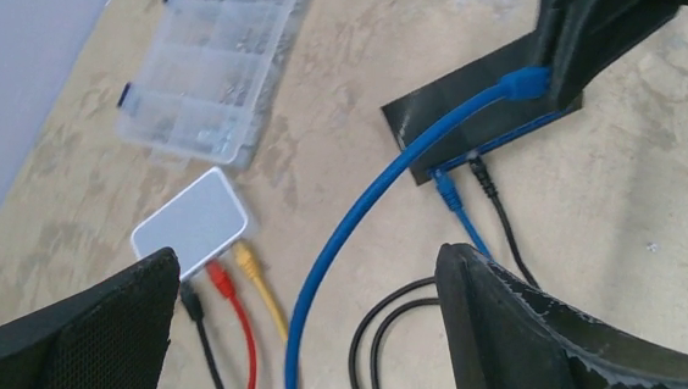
Along the viewing direction, how far away is the white router at (192, 226), in centimeters? Answer in JSON. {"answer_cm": 45.1}
How far is the held plug at (527, 82) from me, looking through this camera, in centimeters? Answer in JSON. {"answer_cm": 23.6}
Is point (516, 339) less than 6 centimeters away from where the picture was taken? Answer in JSON. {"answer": false}
Point (343, 79) is how far from the camera, in centimeters? Answer in JSON. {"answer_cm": 47.3}
Let me check the distance from point (580, 155) to the held plug at (527, 82). (in centimeters) Answer in JSON. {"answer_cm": 17.9}
How far do you reckon point (343, 79) is from the white router at (192, 226), in centimeters? Answer in JSON. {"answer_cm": 18.6}
Distance to point (23, 171) exceeds distance to point (580, 155) by how much, in centimeters? Answer in JSON. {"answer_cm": 18.0}
